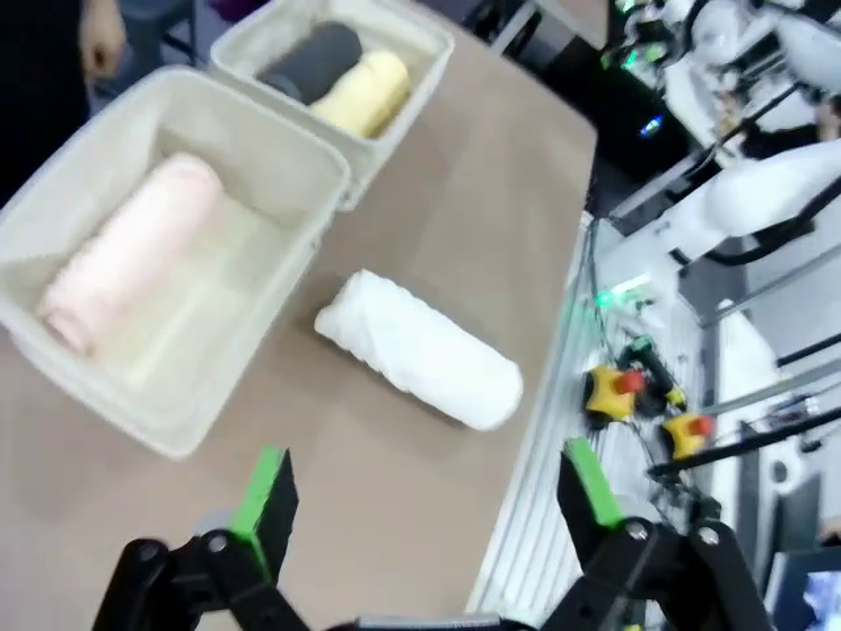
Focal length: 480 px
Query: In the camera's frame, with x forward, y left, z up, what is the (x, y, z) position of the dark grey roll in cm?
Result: (49.0, 12.9, 29.1)
